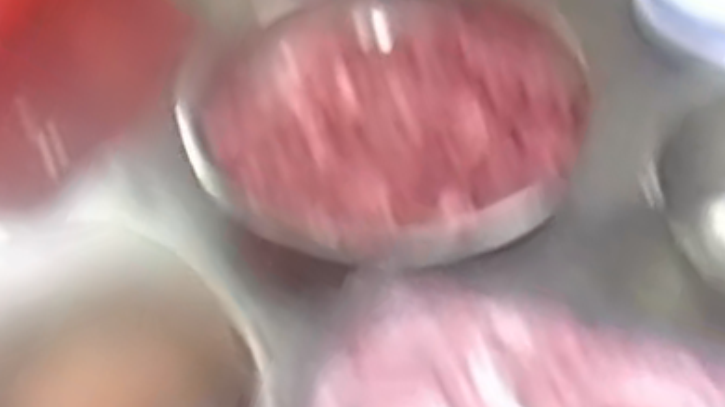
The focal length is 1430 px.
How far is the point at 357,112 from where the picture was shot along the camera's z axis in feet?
2.34

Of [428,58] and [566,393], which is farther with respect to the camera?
[428,58]

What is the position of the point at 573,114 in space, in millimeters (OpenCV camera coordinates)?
(105, -44, 708)

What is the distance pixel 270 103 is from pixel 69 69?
21.2 cm

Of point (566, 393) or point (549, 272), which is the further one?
point (549, 272)

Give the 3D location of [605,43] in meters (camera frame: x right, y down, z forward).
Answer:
(0.124, -0.082, 0.727)

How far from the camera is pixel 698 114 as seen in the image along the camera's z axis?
27.91 inches

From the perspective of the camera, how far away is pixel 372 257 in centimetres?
66.9

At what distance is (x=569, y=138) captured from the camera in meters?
0.70

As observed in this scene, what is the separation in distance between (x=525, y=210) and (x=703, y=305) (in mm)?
99

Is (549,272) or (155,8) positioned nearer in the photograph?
(549,272)

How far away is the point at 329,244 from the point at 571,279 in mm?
114

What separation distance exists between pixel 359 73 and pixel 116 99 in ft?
0.82

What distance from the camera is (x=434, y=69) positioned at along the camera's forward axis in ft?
2.40

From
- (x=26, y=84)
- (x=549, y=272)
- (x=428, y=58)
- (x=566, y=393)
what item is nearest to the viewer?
(x=566, y=393)

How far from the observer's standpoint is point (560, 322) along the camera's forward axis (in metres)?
0.62

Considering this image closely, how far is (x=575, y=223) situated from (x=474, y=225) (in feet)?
0.16

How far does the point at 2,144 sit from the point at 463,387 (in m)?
0.37

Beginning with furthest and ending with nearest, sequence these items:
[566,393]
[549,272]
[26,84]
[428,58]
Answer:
1. [26,84]
2. [428,58]
3. [549,272]
4. [566,393]

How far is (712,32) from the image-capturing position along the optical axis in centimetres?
75.1

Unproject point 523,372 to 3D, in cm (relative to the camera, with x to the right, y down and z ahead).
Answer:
(6.8, 7.1, 59.8)

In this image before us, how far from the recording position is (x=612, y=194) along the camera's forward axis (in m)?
0.68

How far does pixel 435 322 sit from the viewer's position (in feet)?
2.05
